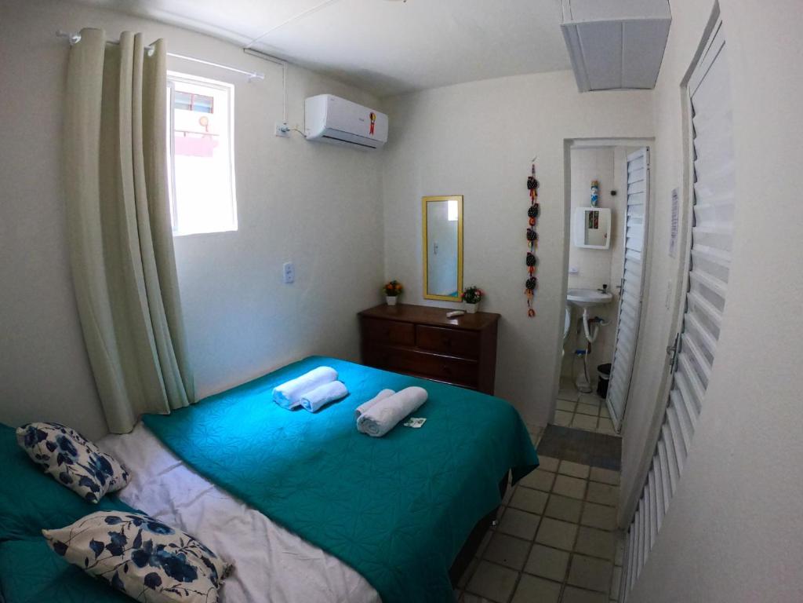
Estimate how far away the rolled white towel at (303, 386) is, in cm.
232.2
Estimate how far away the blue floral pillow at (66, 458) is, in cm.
149.2
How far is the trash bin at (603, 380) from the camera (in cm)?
376.4
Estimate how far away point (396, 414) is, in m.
2.008
